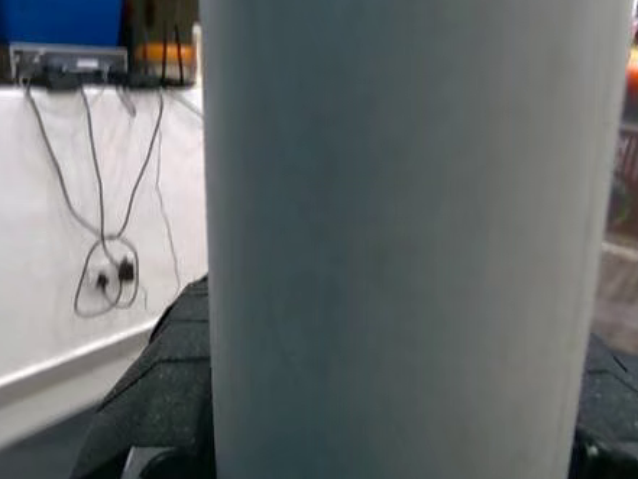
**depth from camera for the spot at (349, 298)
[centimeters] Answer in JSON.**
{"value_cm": 5.8}

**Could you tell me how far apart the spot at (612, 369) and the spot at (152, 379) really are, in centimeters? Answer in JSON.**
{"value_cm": 6.1}

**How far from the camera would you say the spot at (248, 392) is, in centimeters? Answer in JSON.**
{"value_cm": 6.1}

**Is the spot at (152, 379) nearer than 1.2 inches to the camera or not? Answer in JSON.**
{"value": false}

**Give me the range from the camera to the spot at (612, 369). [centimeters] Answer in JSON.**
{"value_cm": 8.1}

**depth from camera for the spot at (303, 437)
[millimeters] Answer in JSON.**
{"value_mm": 59}

